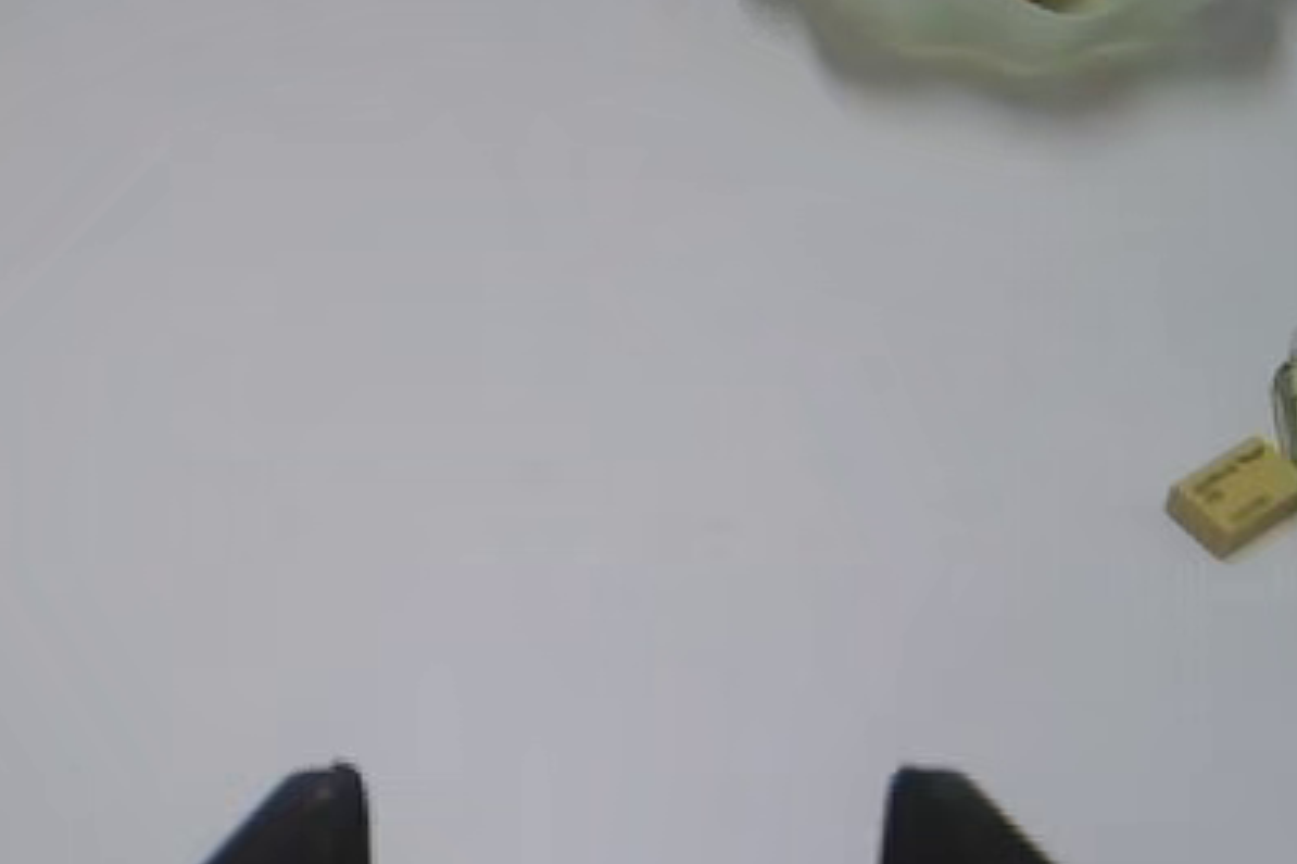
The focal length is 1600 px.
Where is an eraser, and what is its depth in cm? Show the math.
Position in the image: (1233, 497)
Edges: (1186, 530), (1291, 464)
Size in pixels = √((1291 - 1186)² + (530 - 464)²) = 124 px
Real size ≈ 3.4 cm
Distance = focal length · real size / size in pixels = 1600 · 3.4 / 124 = 43.9 cm
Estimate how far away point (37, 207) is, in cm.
54.1
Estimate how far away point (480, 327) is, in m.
0.50
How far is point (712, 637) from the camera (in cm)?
41.7
